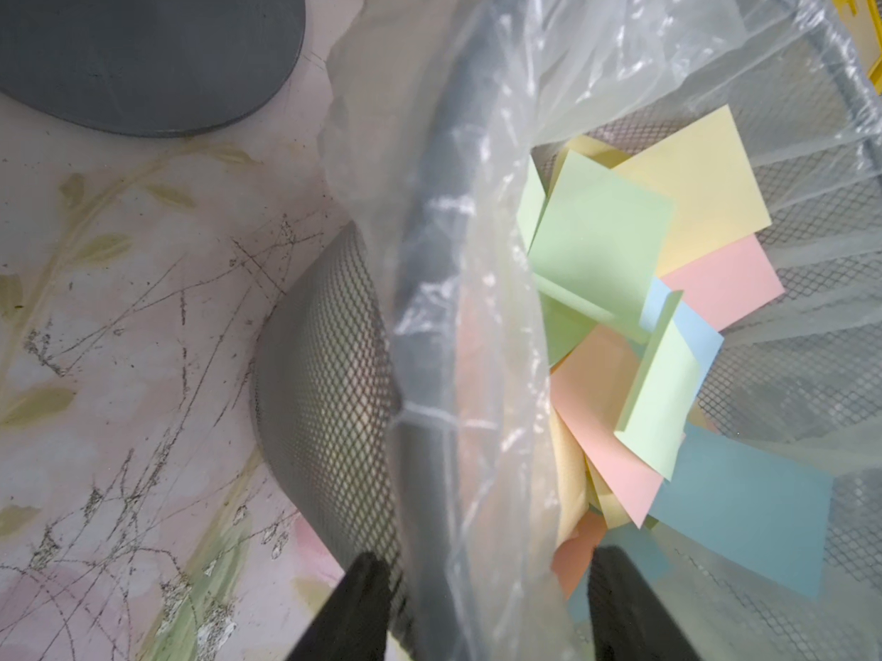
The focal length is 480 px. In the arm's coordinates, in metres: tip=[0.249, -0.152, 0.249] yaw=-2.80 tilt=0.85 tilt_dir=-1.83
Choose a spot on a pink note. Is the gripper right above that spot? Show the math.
Pink note: pixel (728, 282)
Spot straight below the gripper: (280, 469)
Error right in the image ≈ 0.143 m
Error up in the image ≈ 0.083 m
Image right, in the arm's axes = (cos(yaw), sin(yaw)) = (cos(-2.80), sin(-2.80)) = (-0.942, -0.335)
Image up, in the arm's axes = (-sin(yaw), cos(yaw)) = (0.335, -0.942)
Move = error right × image right + error up × image up = 0.143 × (-0.942, -0.335) + 0.083 × (0.335, -0.942) = (-0.107, -0.126) m
Goal = tip + move = (0.249, -0.152) + (-0.107, -0.126) = (0.142, -0.278) m
Length of the move = √((-0.107)² + (-0.126)²) = 0.165 m
Lined up (within 0.02 m)? 0.165 ≥ 0.02, so no
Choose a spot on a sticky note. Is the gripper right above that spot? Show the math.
Sticky note: pixel (747, 501)
Spot straight below the gripper: (280, 469)
Error right in the image ≈ 0.138 m
Error up in the image ≈ -0.002 m
Image right, in the arm's axes = (cos(yaw), sin(yaw)) = (cos(-2.80), sin(-2.80)) = (-0.942, -0.335)
Image up, in the arm's axes = (-sin(yaw), cos(yaw)) = (0.335, -0.942)
Move = error right × image right + error up × image up = 0.138 × (-0.942, -0.335) + (-0.002) × (0.335, -0.942) = (-0.131, -0.044) m
Goal = tip + move = (0.249, -0.152) + (-0.131, -0.044) = (0.118, -0.196) m
Length of the move = √((-0.131)² + (-0.044)²) = 0.138 m
Lined up (within 0.02 m)? 0.138 ≥ 0.02, so no
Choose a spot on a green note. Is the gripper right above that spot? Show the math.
Green note: pixel (662, 397)
Spot straight below the gripper: (280, 469)
Error right in the image ≈ 0.095 m
Error up in the image ≈ 0.035 m
Image right, in the arm's axes = (cos(yaw), sin(yaw)) = (cos(-2.80), sin(-2.80)) = (-0.942, -0.335)
Image up, in the arm's axes = (-sin(yaw), cos(yaw)) = (0.335, -0.942)
Move = error right × image right + error up × image up = 0.095 × (-0.942, -0.335) + 0.035 × (0.335, -0.942) = (-0.078, -0.065) m
Goal = tip + move = (0.249, -0.152) + (-0.078, -0.065) = (0.171, -0.217) m
Length of the move = √((-0.078)² + (-0.065)²) = 0.102 m
Lined up (within 0.02 m)? 0.102 ≥ 0.02, so no
